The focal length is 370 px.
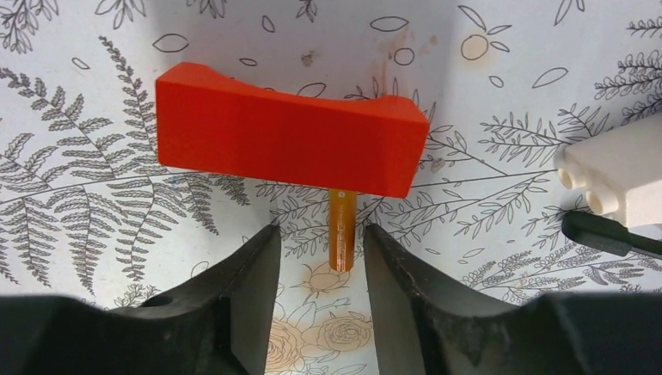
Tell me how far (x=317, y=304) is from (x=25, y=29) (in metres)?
0.147

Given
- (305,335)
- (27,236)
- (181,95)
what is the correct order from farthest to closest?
(305,335)
(27,236)
(181,95)

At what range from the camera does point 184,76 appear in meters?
0.101

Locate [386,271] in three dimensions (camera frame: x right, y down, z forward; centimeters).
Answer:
(1.4, 2.2, 9.7)

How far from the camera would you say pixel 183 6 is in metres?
0.107

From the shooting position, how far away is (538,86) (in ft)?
0.414

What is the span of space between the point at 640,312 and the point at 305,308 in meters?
0.152

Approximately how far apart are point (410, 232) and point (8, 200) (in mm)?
156

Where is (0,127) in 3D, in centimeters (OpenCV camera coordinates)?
(-11.1, -2.0, 12.1)

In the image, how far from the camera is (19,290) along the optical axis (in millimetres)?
158

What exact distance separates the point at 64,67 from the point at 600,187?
0.574ft

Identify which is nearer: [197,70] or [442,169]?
[197,70]

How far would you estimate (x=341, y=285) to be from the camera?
0.167 metres

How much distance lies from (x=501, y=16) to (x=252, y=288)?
0.108 metres

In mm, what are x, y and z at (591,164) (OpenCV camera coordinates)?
(88, -8, 127)

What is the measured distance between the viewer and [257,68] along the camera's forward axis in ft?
0.385

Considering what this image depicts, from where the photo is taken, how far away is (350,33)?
0.114 m

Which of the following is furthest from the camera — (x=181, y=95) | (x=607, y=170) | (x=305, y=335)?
(x=305, y=335)

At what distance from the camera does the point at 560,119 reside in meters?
0.133

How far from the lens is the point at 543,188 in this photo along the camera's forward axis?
0.148m

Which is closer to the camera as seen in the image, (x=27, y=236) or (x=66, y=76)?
(x=66, y=76)

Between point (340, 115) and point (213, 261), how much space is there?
0.296 feet
